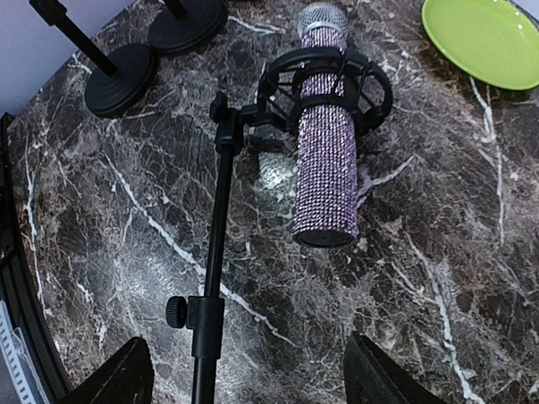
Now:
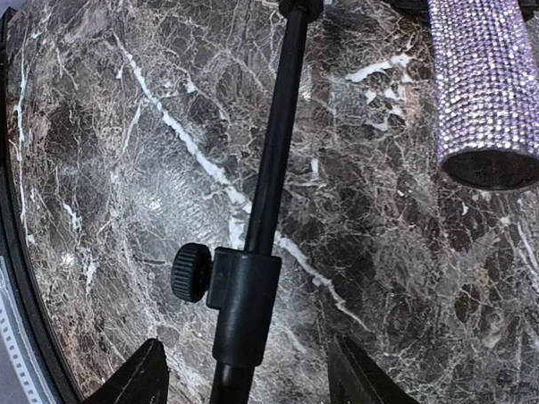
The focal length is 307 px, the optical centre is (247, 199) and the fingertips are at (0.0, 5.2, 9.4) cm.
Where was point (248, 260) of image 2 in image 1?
[206, 300]
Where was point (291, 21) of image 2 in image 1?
[223, 158]
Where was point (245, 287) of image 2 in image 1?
[205, 313]
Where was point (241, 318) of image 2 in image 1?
[205, 330]
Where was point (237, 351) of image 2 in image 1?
[205, 349]
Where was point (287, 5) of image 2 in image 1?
[220, 148]
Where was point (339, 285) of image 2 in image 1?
[271, 319]
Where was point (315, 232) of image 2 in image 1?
[252, 288]
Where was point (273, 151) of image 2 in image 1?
[215, 235]
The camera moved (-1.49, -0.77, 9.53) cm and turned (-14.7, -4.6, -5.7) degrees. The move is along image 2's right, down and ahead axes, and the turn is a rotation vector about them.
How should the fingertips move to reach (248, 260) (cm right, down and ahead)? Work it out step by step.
Match in image 1: (206, 300)
Lens distortion: too large to triangulate
Estimated depth ≈ 9.8 cm
Right of the camera = (x - centre x) × depth / focal length = (248 - 247) × 9.8 / 307 = 0.0 cm
Down from the camera = (y - centre y) × depth / focal length = (260 - 199) × 9.8 / 307 = 1.9 cm
Offset = (right, down, depth) - fingertips = (0.0, 1.9, 9.8) - (0.0, 5.2, 9.4) = (0.0, -3.3, 0.4) cm
Between the fingers? no
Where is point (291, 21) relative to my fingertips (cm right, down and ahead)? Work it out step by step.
Match in image 1: (223, 158)
Lens distortion: too large to triangulate
Estimated depth ≈ 12.4 cm
Right of the camera ≈ 2.0 cm
Down from the camera ≈ -8.2 cm
Offset = (right, down, depth) - fingertips = (2.0, -8.2, 12.4) - (0.0, 5.2, 9.4) = (2.0, -13.4, 3.0) cm
Between the fingers? no
